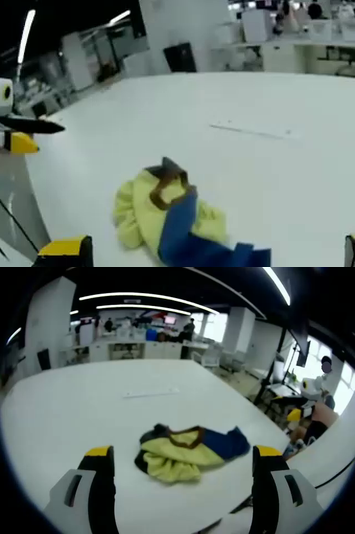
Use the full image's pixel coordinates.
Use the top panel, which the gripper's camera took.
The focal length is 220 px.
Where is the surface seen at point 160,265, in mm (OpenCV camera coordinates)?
(-36, 209, 312)

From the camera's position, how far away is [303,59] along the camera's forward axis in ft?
7.460

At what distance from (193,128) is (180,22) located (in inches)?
108.43

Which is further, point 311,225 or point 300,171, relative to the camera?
point 300,171

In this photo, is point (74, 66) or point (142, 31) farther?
point (74, 66)

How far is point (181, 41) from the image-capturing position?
3.106 metres

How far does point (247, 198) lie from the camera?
389 millimetres

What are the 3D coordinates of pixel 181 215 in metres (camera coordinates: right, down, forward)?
(0.003, 0.121, 0.317)

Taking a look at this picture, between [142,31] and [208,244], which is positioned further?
[142,31]

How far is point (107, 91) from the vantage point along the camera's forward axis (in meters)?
1.909

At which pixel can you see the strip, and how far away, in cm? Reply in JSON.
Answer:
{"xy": [253, 131], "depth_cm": 59.8}

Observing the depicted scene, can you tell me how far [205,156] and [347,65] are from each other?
419.5cm

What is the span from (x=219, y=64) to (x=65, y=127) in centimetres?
256.0

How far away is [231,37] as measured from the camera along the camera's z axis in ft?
8.471

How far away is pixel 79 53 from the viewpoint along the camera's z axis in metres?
5.916

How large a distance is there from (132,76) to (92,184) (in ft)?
6.268

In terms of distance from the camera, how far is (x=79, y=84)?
240.89 inches

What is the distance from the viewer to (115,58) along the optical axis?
6634 mm
